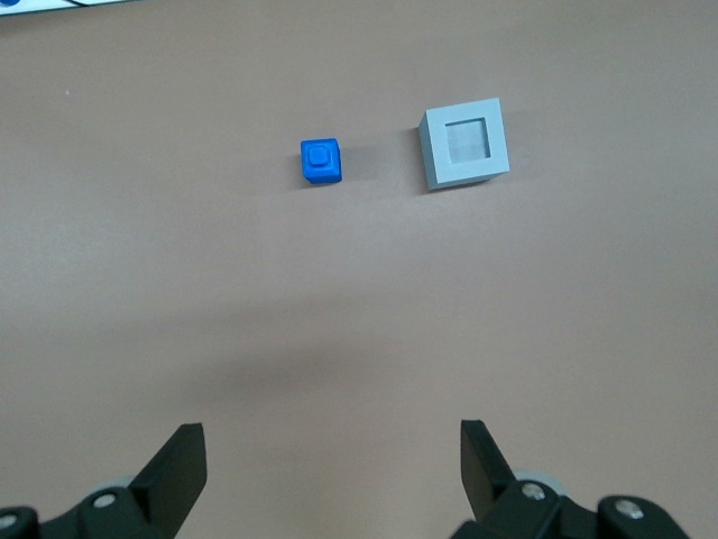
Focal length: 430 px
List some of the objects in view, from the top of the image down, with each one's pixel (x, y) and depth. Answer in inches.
1. light blue box: [461, 144], 21.1 in
2. small blue cube: [321, 158], 20.9 in

